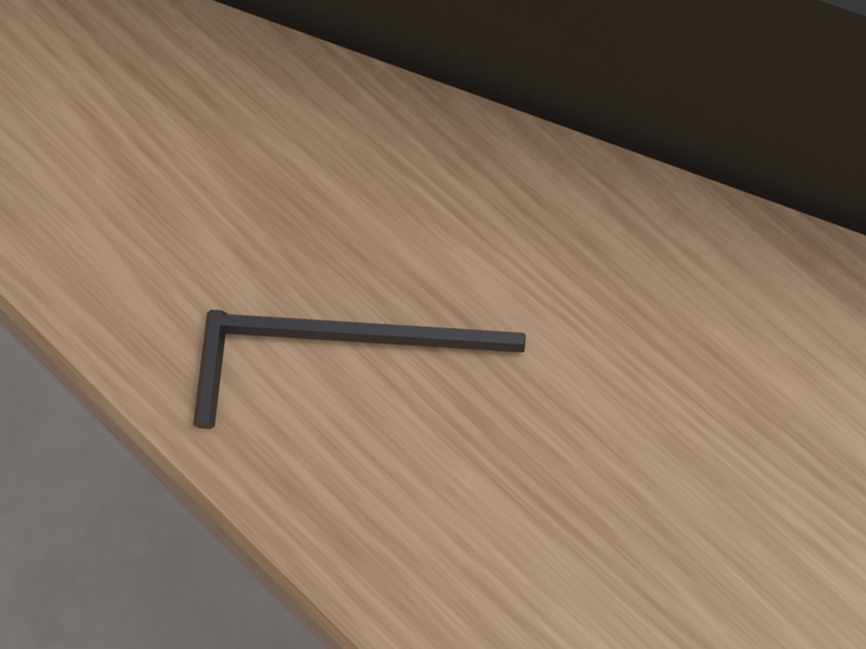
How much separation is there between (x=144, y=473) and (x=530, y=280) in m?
0.719

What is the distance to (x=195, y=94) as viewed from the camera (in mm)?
357

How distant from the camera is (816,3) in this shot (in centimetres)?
28.2

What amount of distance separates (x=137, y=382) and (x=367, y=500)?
0.055 meters

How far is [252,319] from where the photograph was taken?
0.332 meters

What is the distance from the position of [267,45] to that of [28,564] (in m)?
0.707

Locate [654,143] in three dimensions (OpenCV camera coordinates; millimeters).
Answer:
(49, -40, 346)

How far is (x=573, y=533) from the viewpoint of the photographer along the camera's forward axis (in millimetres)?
320

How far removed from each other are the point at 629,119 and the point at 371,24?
0.200 ft

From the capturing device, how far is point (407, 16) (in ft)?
1.113

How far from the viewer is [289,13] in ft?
1.174

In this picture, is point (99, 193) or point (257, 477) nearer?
point (257, 477)

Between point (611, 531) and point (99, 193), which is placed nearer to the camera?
point (611, 531)

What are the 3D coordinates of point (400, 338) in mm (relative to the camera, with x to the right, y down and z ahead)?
(-7, 3, 332)

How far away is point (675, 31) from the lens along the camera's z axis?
12.05 inches

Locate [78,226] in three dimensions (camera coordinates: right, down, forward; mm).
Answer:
(-78, -22, 344)

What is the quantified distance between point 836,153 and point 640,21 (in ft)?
0.167

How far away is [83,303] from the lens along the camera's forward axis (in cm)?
33.7

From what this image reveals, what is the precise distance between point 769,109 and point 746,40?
0.074 ft

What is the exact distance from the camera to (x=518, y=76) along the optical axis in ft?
1.127

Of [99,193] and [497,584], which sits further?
[99,193]
